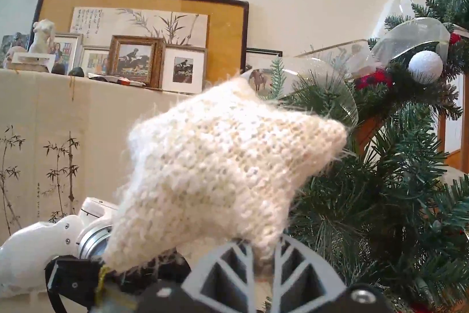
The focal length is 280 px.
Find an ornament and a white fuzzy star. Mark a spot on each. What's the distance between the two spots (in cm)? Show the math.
Ornament: pixel (426, 63), depth ≈ 53.0 cm
White fuzzy star: pixel (220, 164), depth ≈ 11.6 cm
Difference across the image ≈ 40.1 cm
Depth difference = 53.0 - 11.6 = 41.4 cm
Distance = √(difference across the image² + depth difference²) = √(40.1² + 41.4²) = 57.6 cm
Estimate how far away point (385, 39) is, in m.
0.533
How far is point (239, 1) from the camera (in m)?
1.818
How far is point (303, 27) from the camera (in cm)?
192.1
